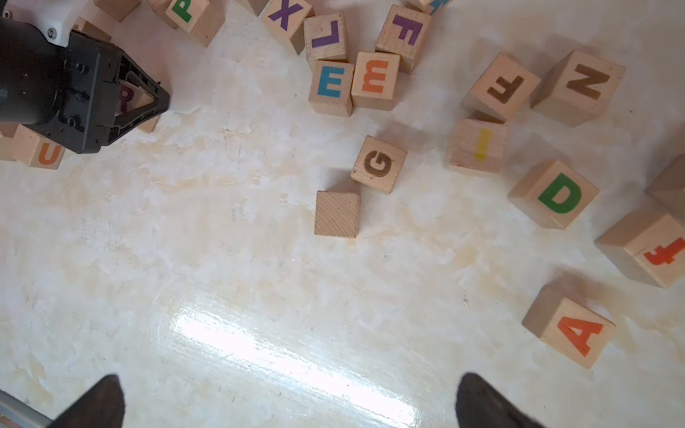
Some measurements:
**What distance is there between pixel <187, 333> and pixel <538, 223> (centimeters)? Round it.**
28 cm

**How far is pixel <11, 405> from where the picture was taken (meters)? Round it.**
0.30 m

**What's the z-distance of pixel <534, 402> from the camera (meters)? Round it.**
0.26 m

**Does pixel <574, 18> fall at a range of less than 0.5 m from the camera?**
yes

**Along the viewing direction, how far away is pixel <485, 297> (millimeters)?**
266 mm

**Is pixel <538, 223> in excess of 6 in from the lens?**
yes

